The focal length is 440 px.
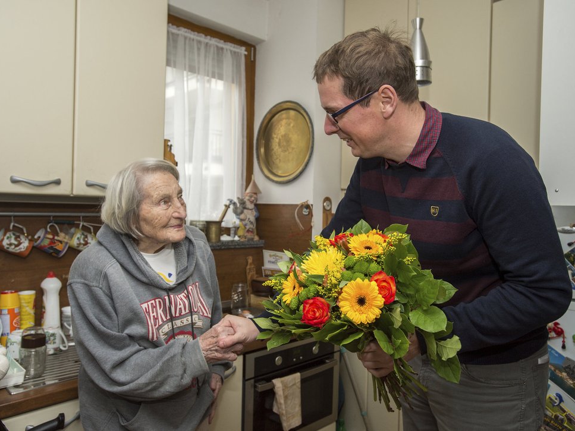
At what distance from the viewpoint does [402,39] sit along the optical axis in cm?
124

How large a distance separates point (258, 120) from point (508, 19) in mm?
1591

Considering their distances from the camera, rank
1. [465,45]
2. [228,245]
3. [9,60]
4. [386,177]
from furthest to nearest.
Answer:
[228,245]
[465,45]
[9,60]
[386,177]

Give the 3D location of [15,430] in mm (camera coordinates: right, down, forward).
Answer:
(-897, 707, 1421)

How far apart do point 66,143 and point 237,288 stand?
130 cm

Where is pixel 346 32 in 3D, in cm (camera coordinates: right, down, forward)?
(39, -119, 285)

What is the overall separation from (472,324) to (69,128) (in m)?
1.59

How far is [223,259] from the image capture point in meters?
2.69

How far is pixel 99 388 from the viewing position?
1.44m

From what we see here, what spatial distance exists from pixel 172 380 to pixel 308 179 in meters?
1.63

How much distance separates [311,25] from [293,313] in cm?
223

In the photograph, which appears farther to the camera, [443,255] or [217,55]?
[217,55]

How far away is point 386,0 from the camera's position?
8.58 feet

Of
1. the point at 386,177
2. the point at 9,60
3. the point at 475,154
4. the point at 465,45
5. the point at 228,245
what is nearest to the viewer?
the point at 475,154

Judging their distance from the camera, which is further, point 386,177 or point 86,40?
point 86,40

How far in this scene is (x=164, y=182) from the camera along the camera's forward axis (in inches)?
61.1

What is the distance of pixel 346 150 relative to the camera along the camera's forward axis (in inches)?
112

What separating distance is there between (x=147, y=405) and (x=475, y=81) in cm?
210

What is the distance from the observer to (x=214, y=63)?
2855 mm

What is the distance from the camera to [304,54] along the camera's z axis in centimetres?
276

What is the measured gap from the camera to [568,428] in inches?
69.3

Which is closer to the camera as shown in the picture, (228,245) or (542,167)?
(542,167)

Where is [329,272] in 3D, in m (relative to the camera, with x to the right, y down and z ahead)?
(0.09, 0.12, 0.95)
